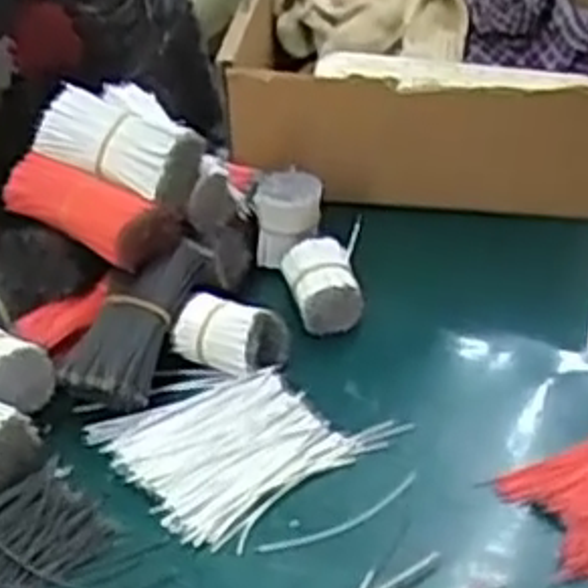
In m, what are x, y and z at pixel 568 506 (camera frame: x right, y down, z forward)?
(0.113, 0.087, 0.468)

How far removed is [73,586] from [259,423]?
11.3cm

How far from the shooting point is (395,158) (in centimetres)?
64.7

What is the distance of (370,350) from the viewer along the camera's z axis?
56.2 centimetres

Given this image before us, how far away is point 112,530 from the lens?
1.532ft

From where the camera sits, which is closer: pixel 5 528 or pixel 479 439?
pixel 5 528

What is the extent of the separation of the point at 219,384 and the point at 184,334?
3.2 cm

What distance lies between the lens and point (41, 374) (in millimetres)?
505

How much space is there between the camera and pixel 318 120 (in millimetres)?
631

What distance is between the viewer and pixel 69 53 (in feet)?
2.16

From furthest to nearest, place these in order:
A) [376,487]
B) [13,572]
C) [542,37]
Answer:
[542,37] > [376,487] > [13,572]

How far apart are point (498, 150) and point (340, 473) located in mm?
221

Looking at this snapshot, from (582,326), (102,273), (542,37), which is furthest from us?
(542,37)

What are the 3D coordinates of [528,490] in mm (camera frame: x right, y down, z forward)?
(99, 83, 482)

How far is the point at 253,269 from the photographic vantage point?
609 millimetres

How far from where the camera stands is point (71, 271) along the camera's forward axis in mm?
543

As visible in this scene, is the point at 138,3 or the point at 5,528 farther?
the point at 138,3

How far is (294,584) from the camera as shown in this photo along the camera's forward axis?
1.469ft

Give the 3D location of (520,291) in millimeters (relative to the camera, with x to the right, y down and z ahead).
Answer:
(121, -1, 621)

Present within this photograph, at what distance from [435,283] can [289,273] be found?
0.269 ft

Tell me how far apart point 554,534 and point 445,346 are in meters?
0.13

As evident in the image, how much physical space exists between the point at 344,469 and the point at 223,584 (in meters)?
0.08
